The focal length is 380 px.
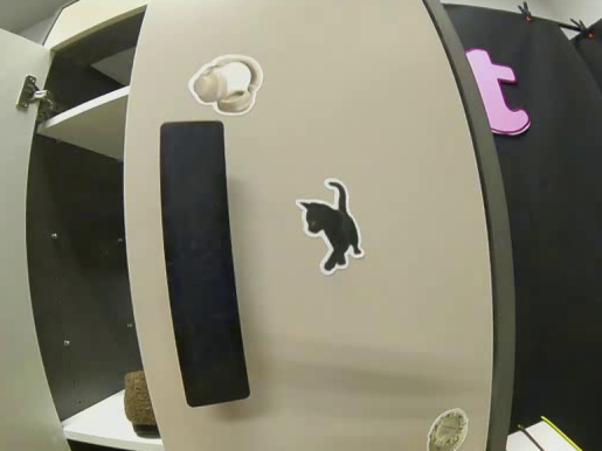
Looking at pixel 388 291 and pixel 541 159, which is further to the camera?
pixel 541 159

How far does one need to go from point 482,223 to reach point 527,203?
60.7cm

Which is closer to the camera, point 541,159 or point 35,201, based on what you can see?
point 35,201

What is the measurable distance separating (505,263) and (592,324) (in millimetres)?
668

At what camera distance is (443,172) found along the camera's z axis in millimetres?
287

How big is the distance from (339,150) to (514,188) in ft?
2.289

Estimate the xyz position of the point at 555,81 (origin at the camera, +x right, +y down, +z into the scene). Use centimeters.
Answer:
(71.7, -53.5, 83.2)

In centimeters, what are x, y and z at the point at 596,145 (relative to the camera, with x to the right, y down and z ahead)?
(78.5, -30.8, 76.4)

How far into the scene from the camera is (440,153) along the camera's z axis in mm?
289

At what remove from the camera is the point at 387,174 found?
27.1 centimetres

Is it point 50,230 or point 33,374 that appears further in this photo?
point 50,230

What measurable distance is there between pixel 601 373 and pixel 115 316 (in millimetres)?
1085

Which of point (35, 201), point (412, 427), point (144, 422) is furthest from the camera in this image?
point (35, 201)

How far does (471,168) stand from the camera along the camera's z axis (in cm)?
29.7

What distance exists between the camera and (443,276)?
0.270m

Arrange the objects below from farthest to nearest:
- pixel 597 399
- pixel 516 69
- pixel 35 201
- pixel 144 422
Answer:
pixel 516 69, pixel 597 399, pixel 35 201, pixel 144 422

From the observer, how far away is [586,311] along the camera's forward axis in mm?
672

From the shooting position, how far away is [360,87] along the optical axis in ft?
0.914

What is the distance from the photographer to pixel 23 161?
16.11 inches

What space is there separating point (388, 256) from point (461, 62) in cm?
24.9

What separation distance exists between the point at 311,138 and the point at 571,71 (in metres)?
1.112

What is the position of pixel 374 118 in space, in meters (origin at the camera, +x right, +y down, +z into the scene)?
(0.055, -0.096, 0.276)

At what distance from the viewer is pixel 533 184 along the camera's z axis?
77.2cm
